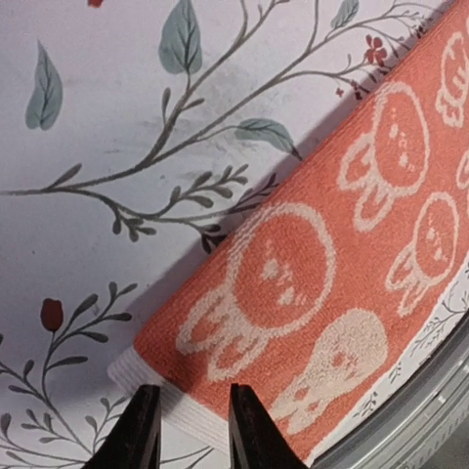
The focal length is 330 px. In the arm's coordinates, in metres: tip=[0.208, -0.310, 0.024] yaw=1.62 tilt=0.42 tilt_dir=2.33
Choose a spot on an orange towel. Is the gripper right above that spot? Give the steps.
Orange towel: pixel (313, 298)
Going straight down, the gripper lands at: (182, 375)
Gap right in the image ≈ 0.052 m
Gap up in the image ≈ 0.020 m
Image right, in the arm's axes = (cos(yaw), sin(yaw)) = (cos(1.62), sin(1.62)) = (-0.049, 0.999)
Image up, in the arm's axes = (-sin(yaw), cos(yaw)) = (-0.999, -0.049)
Move = gap right * image right + gap up * image up = 0.052 * (-0.049, 0.999) + 0.020 * (-0.999, -0.049) = (-0.023, 0.051) m
New position = tip + move = (0.208, -0.310) + (-0.023, 0.051) = (0.185, -0.259) m
Distance to move = sqrt((-0.023)^2 + 0.051^2) = 0.056 m
Lined up (within 0.02 m)? 0.056 >= 0.02, so no
